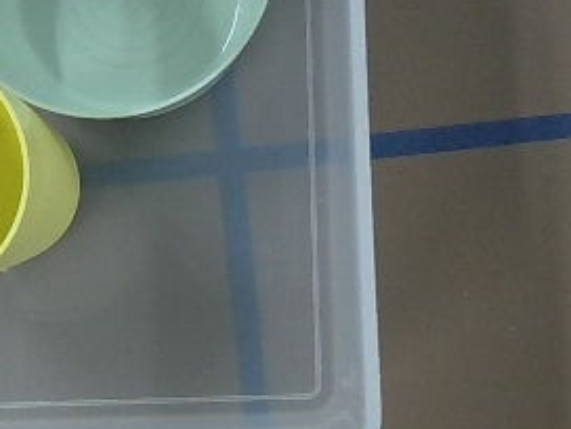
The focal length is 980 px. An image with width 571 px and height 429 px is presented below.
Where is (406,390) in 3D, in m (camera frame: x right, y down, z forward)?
(0.046, 0.067, 0.371)

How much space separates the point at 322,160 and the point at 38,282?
4.70 inches

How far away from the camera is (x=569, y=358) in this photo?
371 millimetres

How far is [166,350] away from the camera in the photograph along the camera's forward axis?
1.230ft

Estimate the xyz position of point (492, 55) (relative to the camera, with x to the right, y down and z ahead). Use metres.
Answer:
(0.081, -0.062, 0.387)

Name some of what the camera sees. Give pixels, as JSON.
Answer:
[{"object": "box", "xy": [353, 207]}]

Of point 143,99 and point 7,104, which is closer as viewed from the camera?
point 7,104

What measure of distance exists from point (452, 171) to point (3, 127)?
174mm

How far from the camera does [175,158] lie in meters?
0.39

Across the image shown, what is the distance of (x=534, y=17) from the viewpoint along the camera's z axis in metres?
0.39

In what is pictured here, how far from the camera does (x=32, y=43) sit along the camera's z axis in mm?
391

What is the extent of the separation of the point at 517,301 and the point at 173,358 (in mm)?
135

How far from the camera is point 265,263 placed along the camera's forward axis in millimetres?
379

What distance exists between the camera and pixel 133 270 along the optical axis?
38.0cm

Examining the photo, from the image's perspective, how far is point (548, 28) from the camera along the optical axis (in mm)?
388

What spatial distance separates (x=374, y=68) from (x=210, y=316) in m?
0.12

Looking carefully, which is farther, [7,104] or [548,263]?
[548,263]
